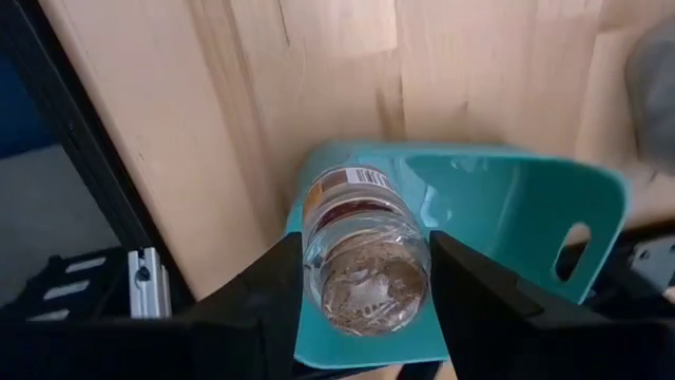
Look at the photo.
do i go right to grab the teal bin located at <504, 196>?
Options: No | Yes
Yes
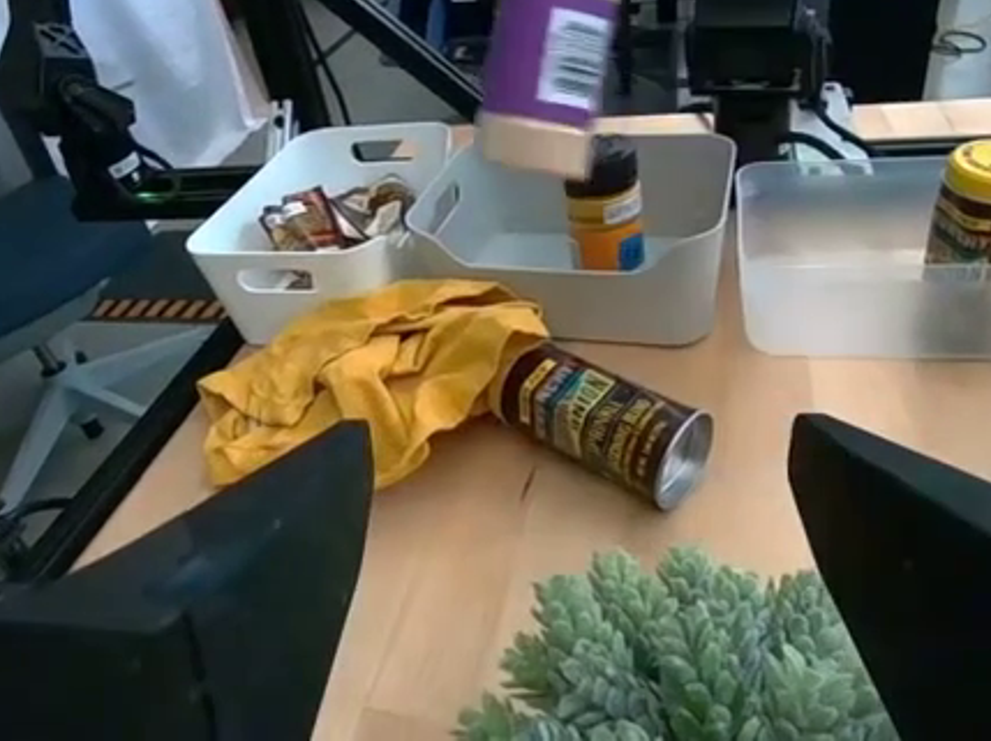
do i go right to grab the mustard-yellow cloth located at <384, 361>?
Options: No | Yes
No
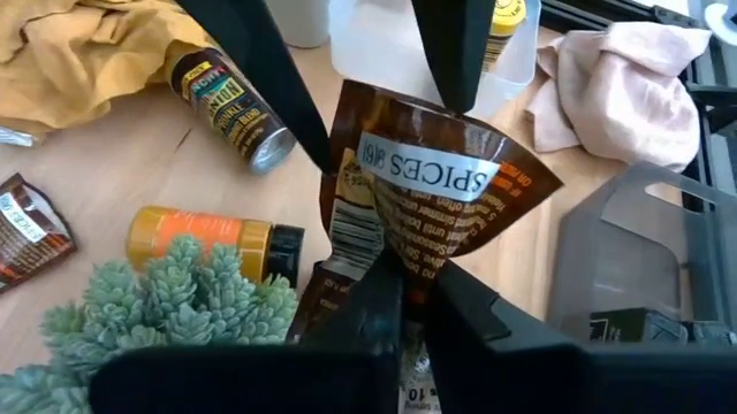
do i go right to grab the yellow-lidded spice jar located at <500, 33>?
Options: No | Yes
Yes
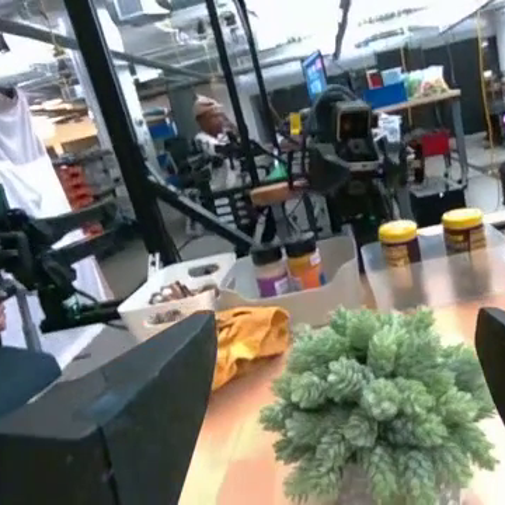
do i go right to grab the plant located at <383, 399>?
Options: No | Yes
Yes
